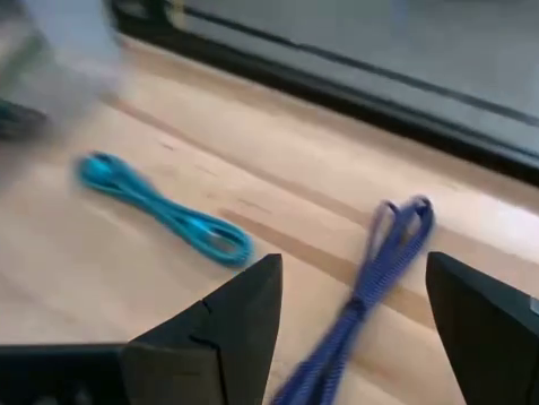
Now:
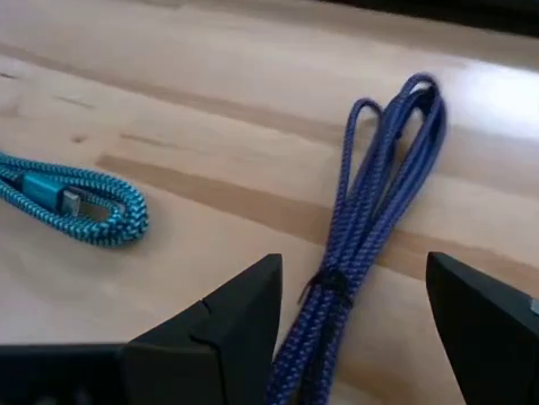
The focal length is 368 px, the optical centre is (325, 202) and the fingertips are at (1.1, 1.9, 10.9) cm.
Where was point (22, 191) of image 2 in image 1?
[186, 228]
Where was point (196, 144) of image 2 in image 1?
[282, 212]
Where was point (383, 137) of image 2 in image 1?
[395, 228]
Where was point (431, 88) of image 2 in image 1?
[427, 206]
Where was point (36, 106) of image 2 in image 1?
[186, 171]
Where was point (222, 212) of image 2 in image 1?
[295, 258]
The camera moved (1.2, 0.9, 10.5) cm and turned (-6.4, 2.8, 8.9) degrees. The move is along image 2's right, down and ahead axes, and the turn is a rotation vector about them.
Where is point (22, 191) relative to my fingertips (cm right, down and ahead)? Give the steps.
In image 1: (186, 228)
Lens distortion: small
Without the rotation = (186, 228) rotated by (6.4, -2.8, -8.9) degrees = (168, 210)
Shift in x = 168 - 22 = 146 px
Pixels from centre = 168 - 325 = -157 px
Depth = (focal length × move right - pixels from centre × move ahead) / shift = (368 × 1.2 - (-157) × 10.5) / 146 = (441.6 - (-1648.5)) / 146 = 2090.1 / 146 = 14.3 cm
Right of the camera ≈ -12.0 cm
Down from the camera ≈ -0.4 cm
Offset = (right, down, depth) - fingertips = (-12.0, -0.4, 14.3) - (1.1, 1.9, 10.9) = (-13.1, -2.3, 3.4) cm
If I closed now, would that point be between the fingertips? no
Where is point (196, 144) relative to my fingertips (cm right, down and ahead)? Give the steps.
In image 1: (282, 212)
Lens distortion: small
Without the rotation = (282, 212) rotated by (6.4, -2.8, -8.9) degrees = (262, 179)
Shift in x = 262 - 196 = 66 px
Pixels from centre = 262 - 325 = -63 px
Depth = (focal length × move right - pixels from centre × move ahead) / shift = (368 × 1.2 - (-63) × 10.5) / 66 = (441.6 - (-661.5)) / 66 = 1103.1 / 66 = 16.7 cm
Right of the camera = (x - centre x) × depth / focal length = (196 - 325) × 16.7 / 368 = -5.9 cm
Down from the camera = (y - centre y) × depth / focal length = (144 - 202) × 16.7 / 368 = -2.6 cm
Offset = (right, down, depth) - fingertips = (-5.9, -2.6, 16.7) - (1.1, 1.9, 10.9) = (-7.0, -4.5, 5.8) cm
If I closed now, would that point be between the fingertips? no
